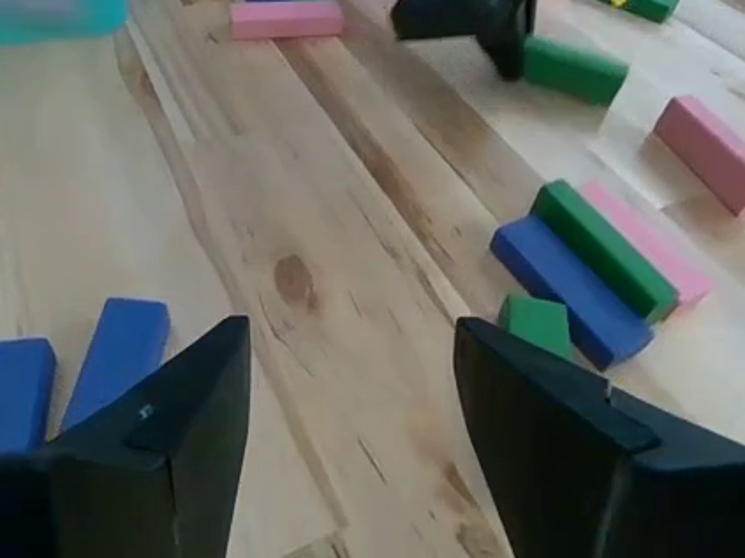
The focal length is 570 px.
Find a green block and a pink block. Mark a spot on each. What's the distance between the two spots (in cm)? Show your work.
Green block: at (604, 250), depth ~ 24.6 cm
Pink block: at (721, 159), depth ~ 30.4 cm
Gap in the image plane ~ 10.4 cm
Depth gap = 30.4 - 24.6 = 5.8 cm
Distance = sqrt(gap in the image plane**2 + depth gap**2) = sqrt(10.4**2 + 5.8**2) = 11.9 cm
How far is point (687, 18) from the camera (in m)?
0.445
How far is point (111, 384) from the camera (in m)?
0.203
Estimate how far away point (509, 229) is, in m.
0.264
